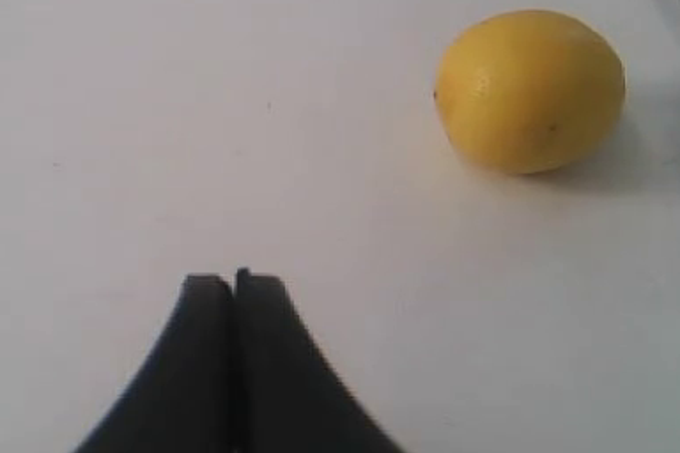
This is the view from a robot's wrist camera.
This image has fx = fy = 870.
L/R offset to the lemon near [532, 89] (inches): 3.8 to the right
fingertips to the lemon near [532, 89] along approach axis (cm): 15.7
